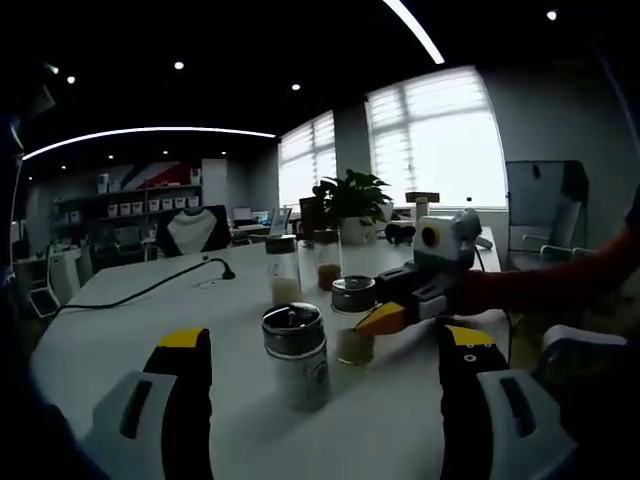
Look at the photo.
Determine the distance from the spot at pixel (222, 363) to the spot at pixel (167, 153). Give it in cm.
Approx. 548.1 cm
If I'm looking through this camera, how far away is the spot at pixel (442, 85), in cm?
Approx. 176.7 cm
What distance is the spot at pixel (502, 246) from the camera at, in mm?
Approx. 1650 mm
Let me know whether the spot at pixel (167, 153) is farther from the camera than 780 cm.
Nope
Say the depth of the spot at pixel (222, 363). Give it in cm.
Approx. 18.6 cm
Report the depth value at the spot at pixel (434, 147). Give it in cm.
Approx. 206.1 cm
